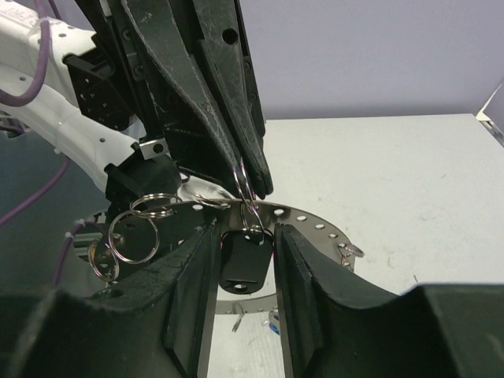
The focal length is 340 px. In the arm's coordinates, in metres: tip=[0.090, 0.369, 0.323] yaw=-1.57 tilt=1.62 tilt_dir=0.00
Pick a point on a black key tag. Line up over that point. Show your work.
Black key tag: at (245, 252)
Where the gripper would land: (246, 230)
Error right in the picture ≈ 0.000 m
Error up in the picture ≈ -0.007 m
Picture right, in the arm's axes = (cos(yaw), sin(yaw)) = (cos(-1.57), sin(-1.57)) = (0.001, -1.000)
Picture up, in the arm's axes = (-sin(yaw), cos(yaw)) = (1.000, 0.001)
Move = error right · picture right + error up · picture up = 0.000 · (0.001, -1.000) + (-0.007) · (1.000, 0.001) = (-0.007, 0.000) m
Target = tip + move = (0.090, 0.369) + (-0.007, 0.000) = (0.083, 0.369) m
Distance to move = √((-0.007)² + 0.000²) = 0.007 m
Lined up before the move (within 0.02 m)? 0.007 < 0.02, so yes
